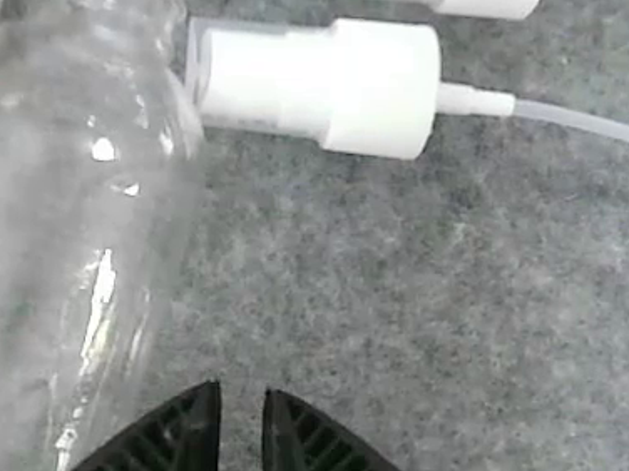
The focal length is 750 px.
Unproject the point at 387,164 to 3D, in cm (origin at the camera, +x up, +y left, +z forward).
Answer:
(1.4, -1.4, 14.8)

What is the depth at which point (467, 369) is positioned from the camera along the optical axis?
14.4 centimetres

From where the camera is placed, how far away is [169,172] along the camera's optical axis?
0.142 m

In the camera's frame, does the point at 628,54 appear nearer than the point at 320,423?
No

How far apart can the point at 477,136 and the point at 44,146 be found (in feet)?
0.270

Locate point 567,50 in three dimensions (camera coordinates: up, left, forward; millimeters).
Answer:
(37, -51, 158)

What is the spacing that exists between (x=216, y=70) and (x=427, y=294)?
0.187 ft

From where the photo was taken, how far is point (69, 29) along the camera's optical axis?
0.461ft

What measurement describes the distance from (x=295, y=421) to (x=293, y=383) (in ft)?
0.068

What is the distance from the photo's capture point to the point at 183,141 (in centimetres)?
14.2

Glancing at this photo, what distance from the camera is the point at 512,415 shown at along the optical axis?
14.4 cm

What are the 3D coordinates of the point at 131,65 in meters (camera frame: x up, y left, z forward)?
(0.031, 0.034, 0.140)

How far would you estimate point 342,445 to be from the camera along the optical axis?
11.1 cm

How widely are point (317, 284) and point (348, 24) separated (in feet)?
0.155

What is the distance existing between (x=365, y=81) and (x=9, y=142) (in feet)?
0.207

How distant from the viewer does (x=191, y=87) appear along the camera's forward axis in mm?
137

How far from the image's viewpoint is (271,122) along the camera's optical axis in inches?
5.31

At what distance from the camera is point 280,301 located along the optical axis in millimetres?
141

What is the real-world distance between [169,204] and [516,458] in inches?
3.22
